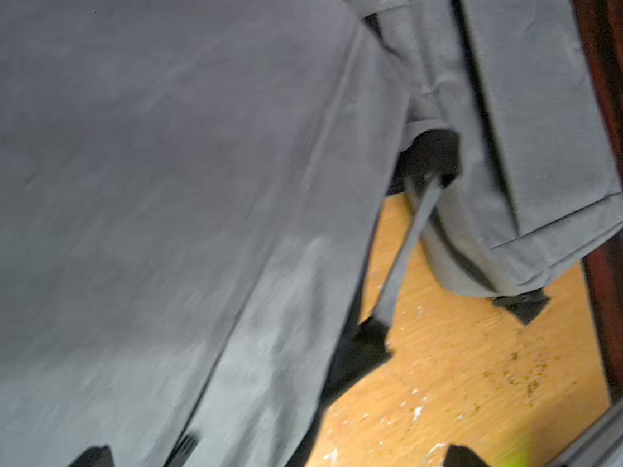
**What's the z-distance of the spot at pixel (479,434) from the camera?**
around 0.411 m

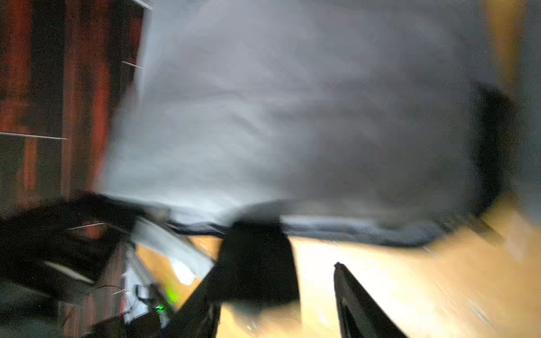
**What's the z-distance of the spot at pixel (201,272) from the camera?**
around 0.217 m

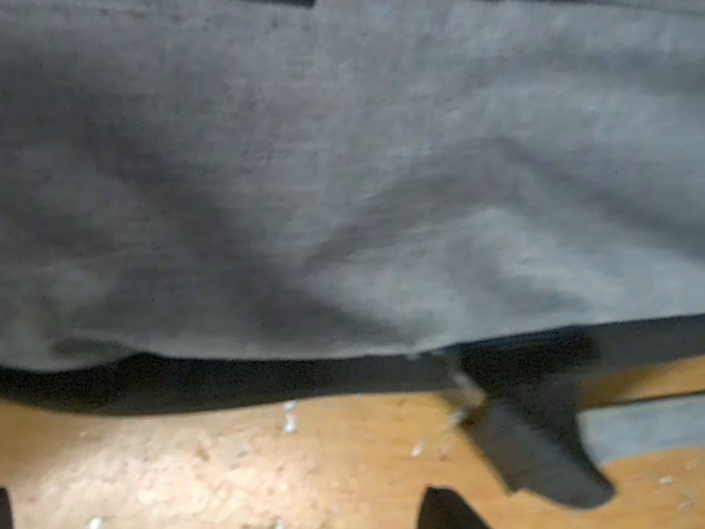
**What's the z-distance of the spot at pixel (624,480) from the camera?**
around 0.228 m

